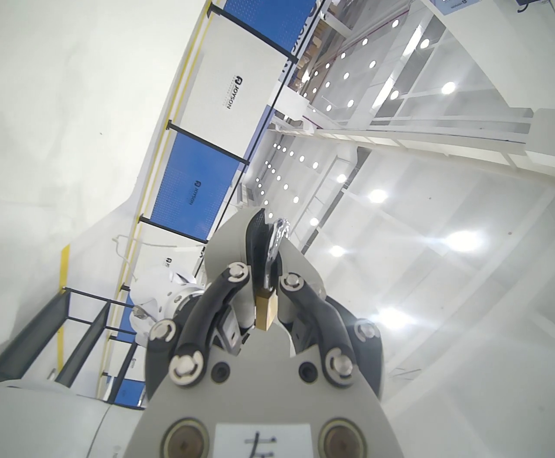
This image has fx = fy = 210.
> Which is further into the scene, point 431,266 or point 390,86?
Point 390,86.
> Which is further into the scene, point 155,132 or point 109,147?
Point 155,132.
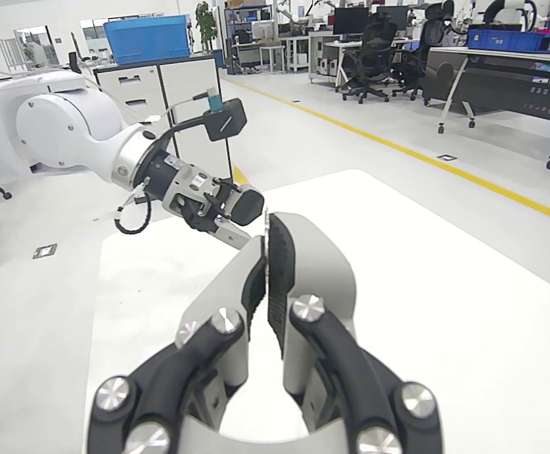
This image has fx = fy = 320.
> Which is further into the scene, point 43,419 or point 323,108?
Point 323,108.
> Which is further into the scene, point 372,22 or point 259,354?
Point 372,22.
